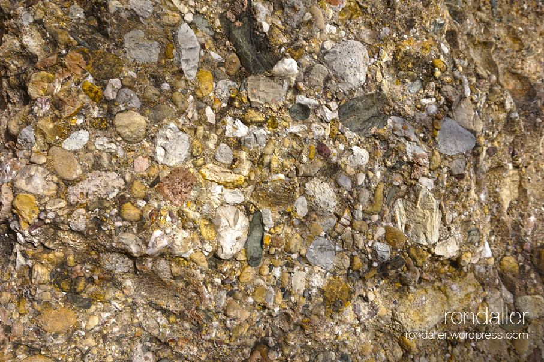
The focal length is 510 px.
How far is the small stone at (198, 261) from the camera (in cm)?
58.4
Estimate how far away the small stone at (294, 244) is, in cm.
62.1
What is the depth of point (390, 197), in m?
0.652
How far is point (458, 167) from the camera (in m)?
0.661
